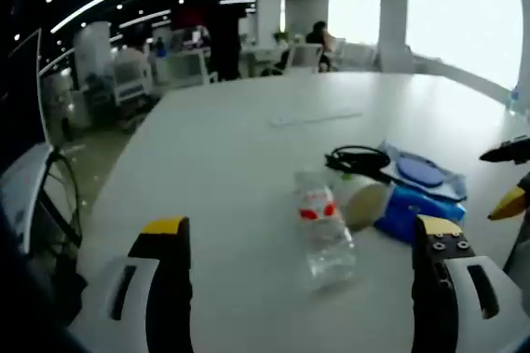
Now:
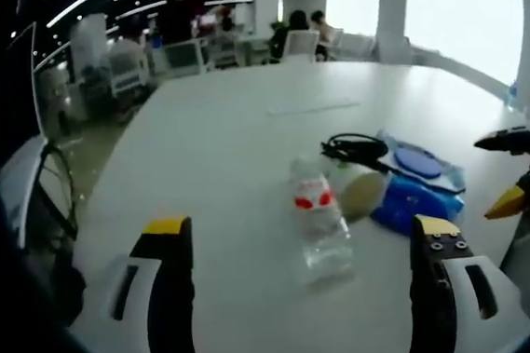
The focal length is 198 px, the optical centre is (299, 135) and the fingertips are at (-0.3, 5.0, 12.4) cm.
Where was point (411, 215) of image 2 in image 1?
[413, 219]
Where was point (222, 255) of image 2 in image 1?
[224, 262]
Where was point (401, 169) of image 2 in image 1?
[404, 178]
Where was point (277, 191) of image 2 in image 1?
[280, 201]
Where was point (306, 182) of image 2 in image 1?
[311, 193]
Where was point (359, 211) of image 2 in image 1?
[362, 222]
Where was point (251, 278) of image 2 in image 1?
[255, 285]
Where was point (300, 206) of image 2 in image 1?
[305, 217]
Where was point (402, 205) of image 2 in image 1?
[404, 214]
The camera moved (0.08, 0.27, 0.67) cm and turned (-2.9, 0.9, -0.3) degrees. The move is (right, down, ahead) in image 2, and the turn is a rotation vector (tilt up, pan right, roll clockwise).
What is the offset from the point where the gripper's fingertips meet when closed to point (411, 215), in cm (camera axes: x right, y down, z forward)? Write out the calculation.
Match in image 1: (413, 219)
Lens distortion: too large to triangulate
Estimated depth ~ 22.3 cm
Right of the camera ~ 15.2 cm
Down from the camera ~ 10.9 cm
Offset = (right, down, depth) - fingertips = (15.2, 10.9, 22.3) - (-0.3, 5.0, 12.4) = (15.5, 5.9, 9.9) cm
Is that point where the fingertips would close? no
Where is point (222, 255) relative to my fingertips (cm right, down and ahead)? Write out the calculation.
Match in image 1: (224, 262)
Lens distortion: too large to triangulate
Estimated depth ~ 19.1 cm
Right of the camera ~ -9.3 cm
Down from the camera ~ 14.3 cm
Offset = (right, down, depth) - fingertips = (-9.3, 14.3, 19.1) - (-0.3, 5.0, 12.4) = (-9.0, 9.3, 6.7) cm
Is that point where the fingertips would close? no
